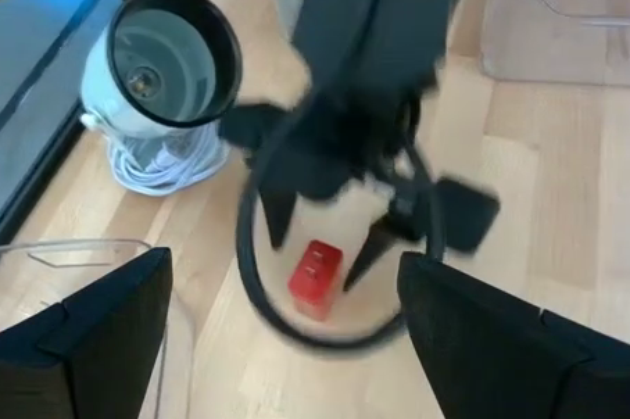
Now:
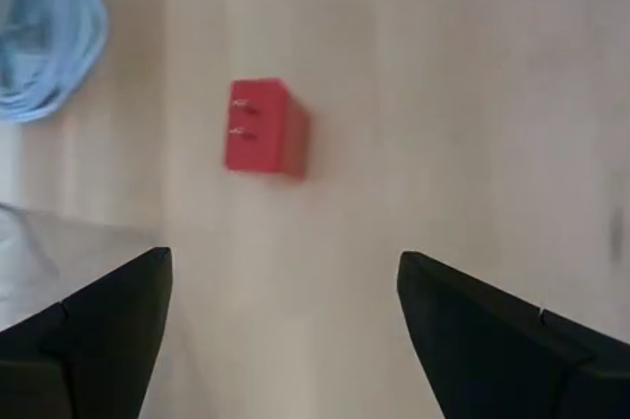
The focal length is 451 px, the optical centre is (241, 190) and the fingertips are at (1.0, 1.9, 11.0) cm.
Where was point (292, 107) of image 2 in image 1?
[341, 270]
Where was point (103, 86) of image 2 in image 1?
[202, 195]
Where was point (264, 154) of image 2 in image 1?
[315, 290]
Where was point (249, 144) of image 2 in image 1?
[310, 280]
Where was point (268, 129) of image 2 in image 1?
[326, 276]
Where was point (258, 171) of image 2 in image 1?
[305, 299]
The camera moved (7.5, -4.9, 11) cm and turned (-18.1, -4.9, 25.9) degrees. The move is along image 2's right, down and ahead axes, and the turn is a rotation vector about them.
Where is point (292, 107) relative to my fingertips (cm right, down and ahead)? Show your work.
Same point in image 1: (341, 270)
Lens distortion: small
Without the rotation = (341, 270) rotated by (18.1, 4.9, -25.9) degrees = (376, 69)
Shift in x = 376 - 292 = 84 px
Pixels from centre = 376 - 241 = 135 px
Depth = (focal length * move right - pixels from centre * move ahead) / shift = (451 * 7.5 - 135 * 11) / 84 = (3382.5 - 1485) / 84 = 1897.5 / 84 = 22.6 cm
Right of the camera = (x - centre x) * depth / focal length = (292 - 241) * 22.6 / 451 = 2.6 cm
Down from the camera = (y - centre y) * depth / focal length = (107 - 190) * 22.6 / 451 = -4.2 cm
Offset = (right, down, depth) - fingertips = (2.6, -4.2, 22.6) - (1.0, 1.9, 11.0) = (1.6, -6.1, 11.6) cm
Between the fingers? no
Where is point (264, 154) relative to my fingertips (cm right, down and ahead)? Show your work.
Same point in image 1: (315, 290)
Lens distortion: small
Without the rotation = (315, 290) rotated by (18.1, 4.9, -25.9) degrees = (359, 99)
Shift in x = 359 - 264 = 95 px
Pixels from centre = 359 - 241 = 118 px
Depth = (focal length * move right - pixels from centre * move ahead) / shift = (451 * 7.5 - 118 * 11) / 95 = (3382.5 - 1298) / 95 = 2084.5 / 95 = 21.9 cm
Right of the camera = (x - centre x) * depth / focal length = (264 - 241) * 21.9 / 451 = 1.1 cm
Down from the camera = (y - centre y) * depth / focal length = (154 - 190) * 21.9 / 451 = -1.7 cm
Offset = (right, down, depth) - fingertips = (1.1, -1.7, 21.9) - (1.0, 1.9, 11.0) = (0.1, -3.6, 10.9) cm
Between the fingers? no
